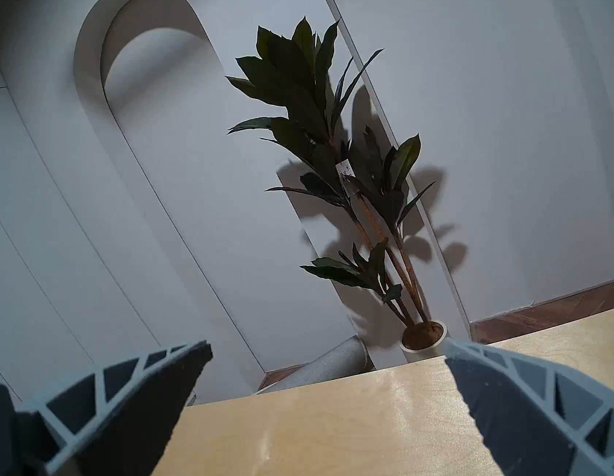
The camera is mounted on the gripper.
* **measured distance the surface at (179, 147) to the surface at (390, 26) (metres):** 1.167
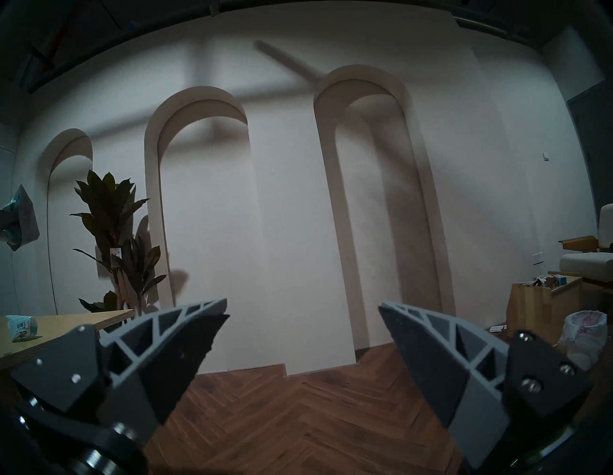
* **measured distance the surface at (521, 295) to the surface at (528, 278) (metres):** 0.665
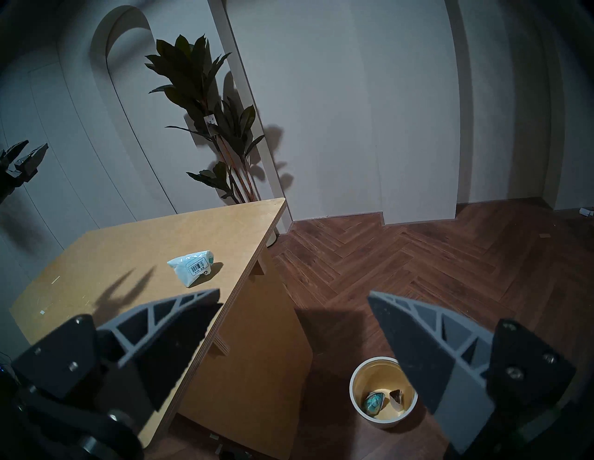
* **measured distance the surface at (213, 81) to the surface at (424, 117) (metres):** 1.329
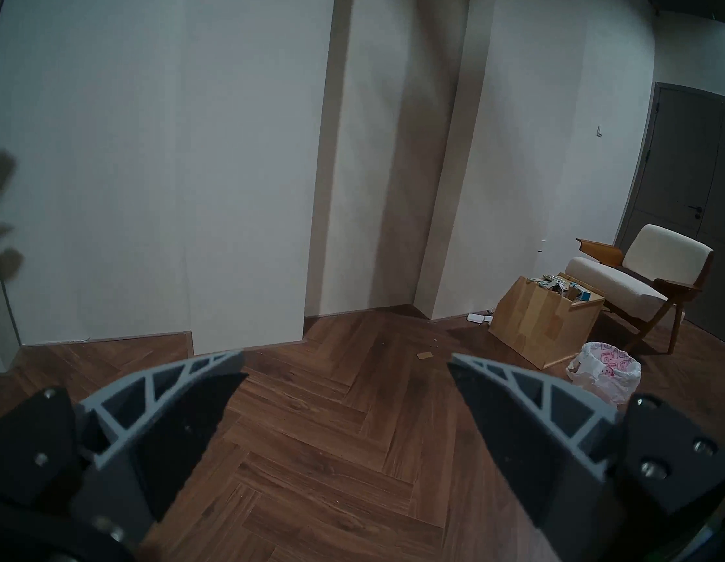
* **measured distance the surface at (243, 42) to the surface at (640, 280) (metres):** 2.711
